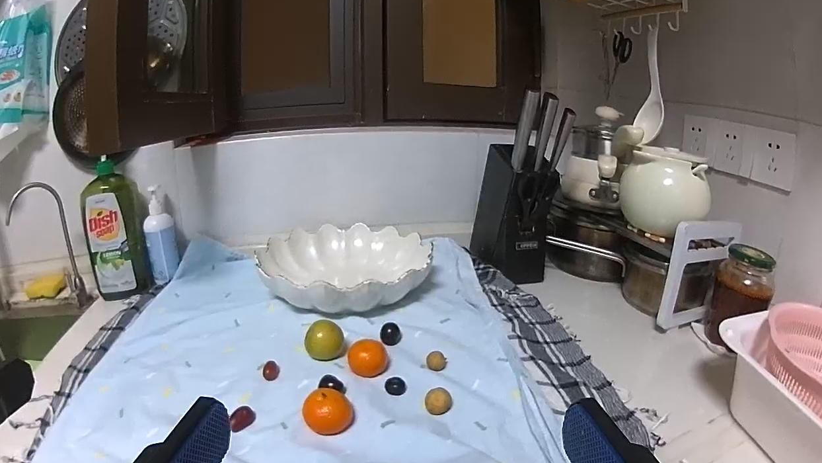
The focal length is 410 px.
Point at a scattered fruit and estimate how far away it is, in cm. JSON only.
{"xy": [326, 409], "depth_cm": 35.8}
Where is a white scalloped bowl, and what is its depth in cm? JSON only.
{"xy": [355, 268], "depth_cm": 73.0}
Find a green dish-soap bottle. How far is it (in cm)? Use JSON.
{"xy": [110, 197], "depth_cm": 56.5}
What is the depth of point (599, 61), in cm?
71.5
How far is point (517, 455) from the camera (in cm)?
33.0
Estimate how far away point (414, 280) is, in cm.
57.7
